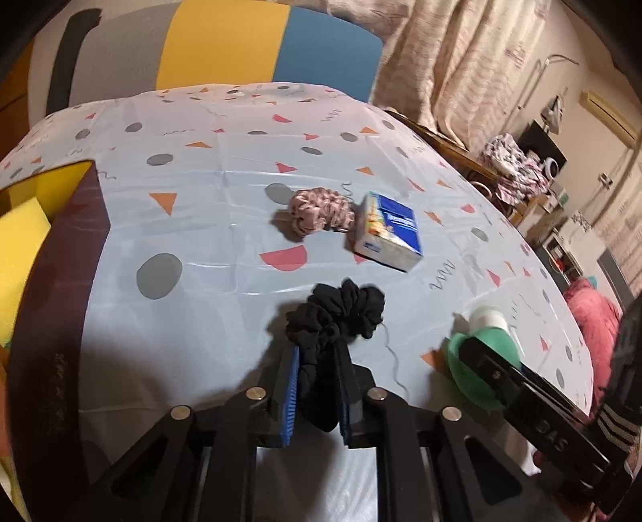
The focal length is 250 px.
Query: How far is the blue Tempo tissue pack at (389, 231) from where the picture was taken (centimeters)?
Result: 19.4 cm
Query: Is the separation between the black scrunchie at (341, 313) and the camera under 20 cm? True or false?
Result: true
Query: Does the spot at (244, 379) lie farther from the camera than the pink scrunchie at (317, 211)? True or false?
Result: false
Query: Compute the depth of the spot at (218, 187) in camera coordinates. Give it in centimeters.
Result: 19.9 cm
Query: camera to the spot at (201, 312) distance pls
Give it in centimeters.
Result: 12.5 cm
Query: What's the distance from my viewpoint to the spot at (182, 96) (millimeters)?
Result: 420 mm
